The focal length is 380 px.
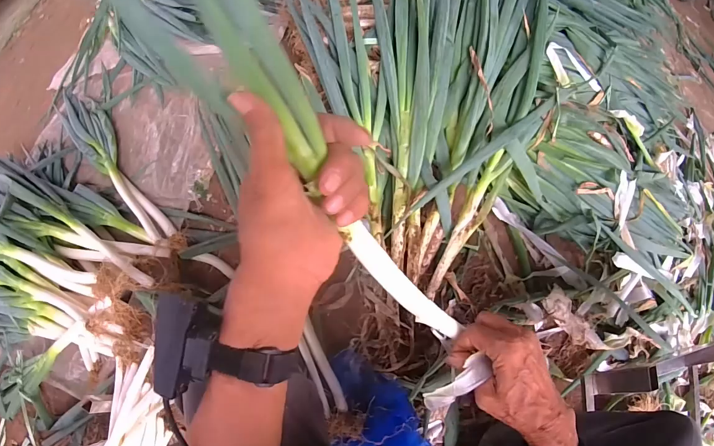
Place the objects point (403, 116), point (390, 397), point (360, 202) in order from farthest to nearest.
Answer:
point (403, 116) > point (390, 397) > point (360, 202)

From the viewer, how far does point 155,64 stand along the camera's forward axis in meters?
1.086

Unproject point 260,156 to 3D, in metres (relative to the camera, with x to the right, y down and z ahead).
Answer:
(-0.056, -0.040, 0.218)

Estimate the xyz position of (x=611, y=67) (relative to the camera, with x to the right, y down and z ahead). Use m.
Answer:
(0.622, -0.401, 0.725)

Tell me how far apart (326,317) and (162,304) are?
59.1cm

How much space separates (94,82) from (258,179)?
134.4cm

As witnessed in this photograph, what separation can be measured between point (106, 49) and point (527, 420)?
1660 millimetres

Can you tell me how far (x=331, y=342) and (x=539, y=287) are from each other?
48.3 cm

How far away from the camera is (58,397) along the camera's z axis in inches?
26.94

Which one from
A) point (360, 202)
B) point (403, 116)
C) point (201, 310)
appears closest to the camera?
point (201, 310)

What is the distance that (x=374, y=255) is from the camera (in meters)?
0.292

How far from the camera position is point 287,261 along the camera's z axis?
0.229m

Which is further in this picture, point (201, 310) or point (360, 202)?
point (360, 202)

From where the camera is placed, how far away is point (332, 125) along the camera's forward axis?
0.243 meters

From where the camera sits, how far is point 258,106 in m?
0.217

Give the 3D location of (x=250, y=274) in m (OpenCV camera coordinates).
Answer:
(-0.064, 0.030, 0.222)

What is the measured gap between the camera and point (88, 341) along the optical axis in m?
0.654

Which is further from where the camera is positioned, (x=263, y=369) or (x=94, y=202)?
(x=94, y=202)

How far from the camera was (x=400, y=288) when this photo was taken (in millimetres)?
310

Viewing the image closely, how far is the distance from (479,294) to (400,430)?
0.349 m

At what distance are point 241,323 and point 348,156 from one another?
12.6 centimetres

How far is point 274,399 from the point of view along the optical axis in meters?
0.242
